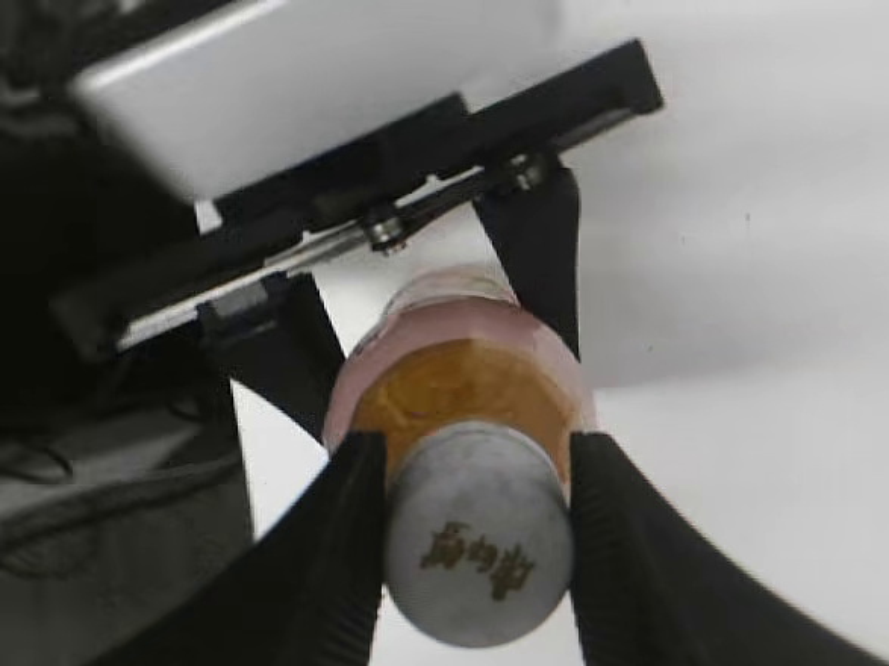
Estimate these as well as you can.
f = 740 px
| jaw tip to the cap near (477, 530) distance (inches) | 0.7 |
